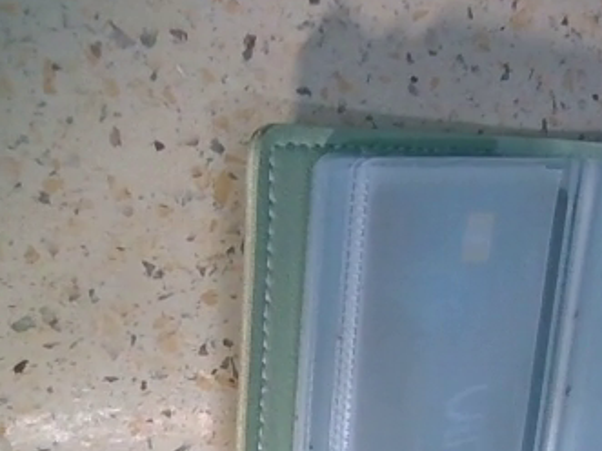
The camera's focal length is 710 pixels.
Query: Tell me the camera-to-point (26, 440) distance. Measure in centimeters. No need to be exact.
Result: 12 cm
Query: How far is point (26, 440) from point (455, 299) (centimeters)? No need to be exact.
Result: 8 cm
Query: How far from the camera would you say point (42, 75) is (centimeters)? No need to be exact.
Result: 11 cm
